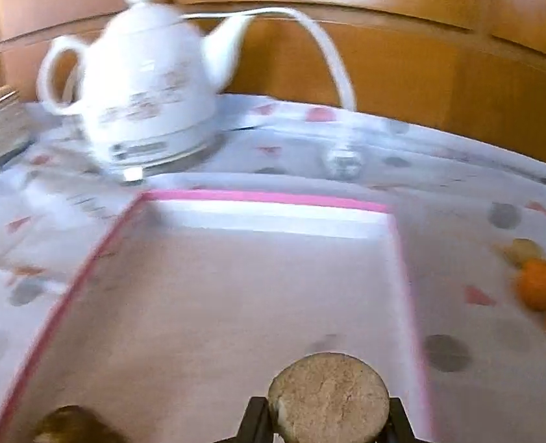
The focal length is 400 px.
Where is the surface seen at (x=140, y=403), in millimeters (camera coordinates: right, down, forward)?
(-68, 85, 174)

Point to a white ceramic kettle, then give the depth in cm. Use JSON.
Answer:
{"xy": [137, 91], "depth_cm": 34.4}

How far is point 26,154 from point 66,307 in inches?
15.37

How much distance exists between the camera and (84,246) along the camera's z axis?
0.958 feet

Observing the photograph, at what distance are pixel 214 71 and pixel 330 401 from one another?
1.183 ft

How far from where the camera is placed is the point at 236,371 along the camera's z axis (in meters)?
0.191

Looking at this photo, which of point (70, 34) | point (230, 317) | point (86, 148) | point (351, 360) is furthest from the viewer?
point (70, 34)

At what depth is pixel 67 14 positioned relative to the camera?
0.498 m

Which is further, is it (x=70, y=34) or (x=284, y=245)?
(x=70, y=34)

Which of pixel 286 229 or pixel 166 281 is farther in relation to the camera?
pixel 286 229

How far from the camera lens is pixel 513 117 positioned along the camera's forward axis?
1.388 ft

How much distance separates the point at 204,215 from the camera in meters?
0.299

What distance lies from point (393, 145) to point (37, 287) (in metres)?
0.386

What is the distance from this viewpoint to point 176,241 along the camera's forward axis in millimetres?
287

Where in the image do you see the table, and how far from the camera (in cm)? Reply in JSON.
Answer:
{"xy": [521, 415], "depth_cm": 16.5}

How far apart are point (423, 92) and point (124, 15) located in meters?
0.346

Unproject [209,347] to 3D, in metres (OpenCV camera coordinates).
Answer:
(-0.035, 0.066, 0.204)

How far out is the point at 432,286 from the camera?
25.1cm

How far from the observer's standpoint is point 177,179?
1.171ft
